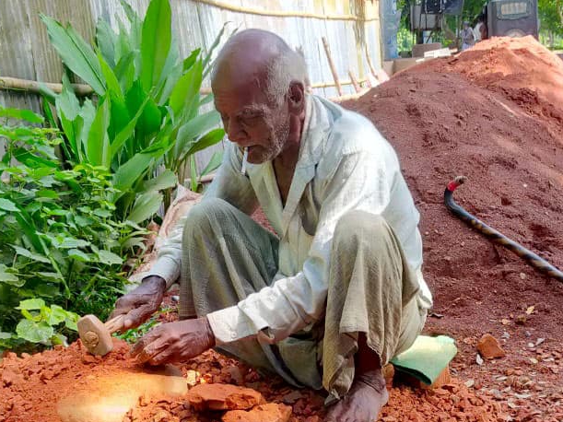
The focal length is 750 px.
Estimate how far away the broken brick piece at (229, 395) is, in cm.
220.3
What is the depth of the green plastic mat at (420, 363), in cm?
263.3
